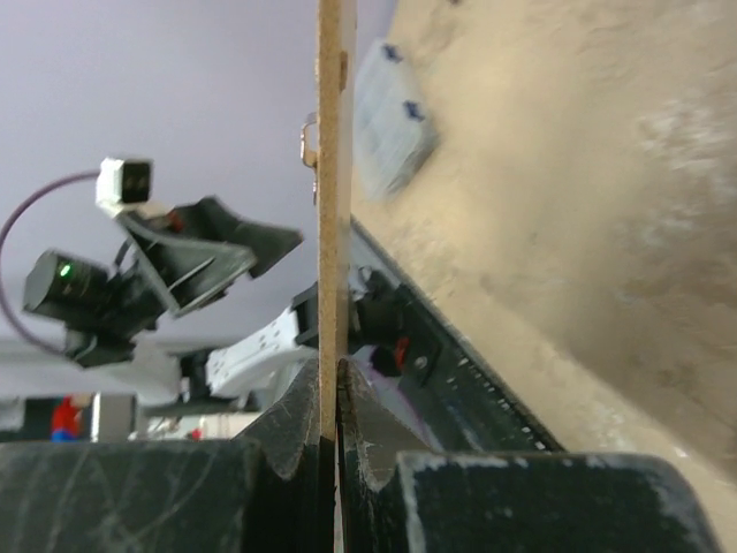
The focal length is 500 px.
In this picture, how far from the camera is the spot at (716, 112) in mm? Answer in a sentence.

The depth is 357 millimeters.

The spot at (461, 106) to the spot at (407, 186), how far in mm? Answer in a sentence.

The distance is about 135 millimeters.

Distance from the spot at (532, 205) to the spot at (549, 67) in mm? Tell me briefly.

Close to 132 millimeters.

